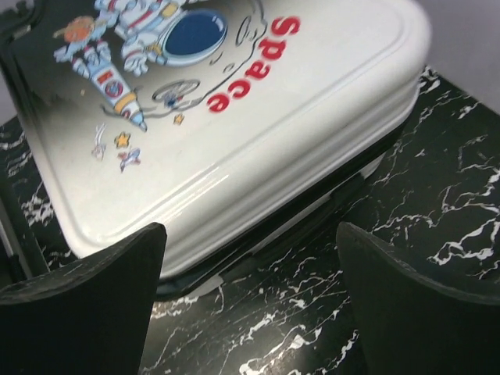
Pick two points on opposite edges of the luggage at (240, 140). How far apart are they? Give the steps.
Physical size ≈ 36.3 cm
Edges: (27, 140), (377, 140)
Size in the image = 377 - 27 = 350 px
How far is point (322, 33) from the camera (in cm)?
28.0
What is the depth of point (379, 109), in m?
0.29
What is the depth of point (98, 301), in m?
0.09
